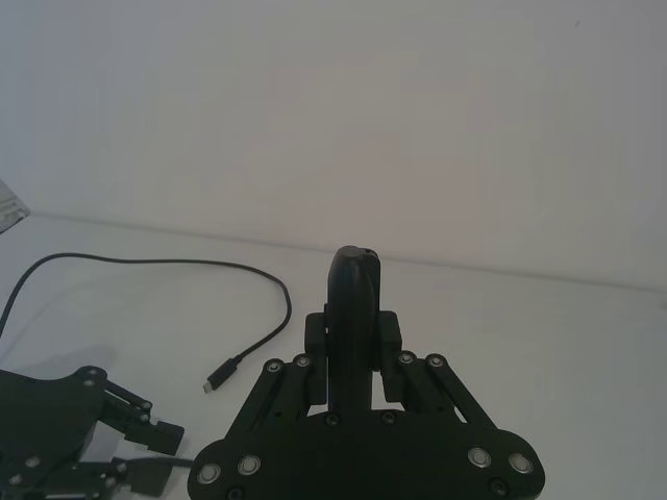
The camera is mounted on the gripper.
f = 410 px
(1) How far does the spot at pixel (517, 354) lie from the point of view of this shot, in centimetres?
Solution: ~38.9 centimetres
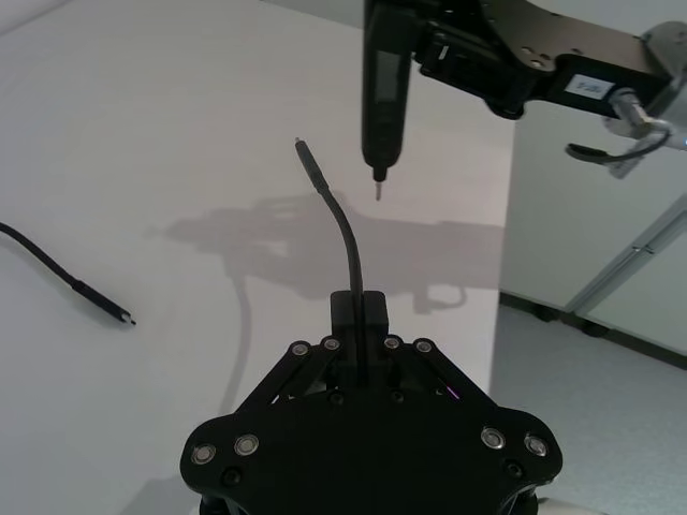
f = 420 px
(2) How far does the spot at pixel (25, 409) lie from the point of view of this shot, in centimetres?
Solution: ~20.7 centimetres
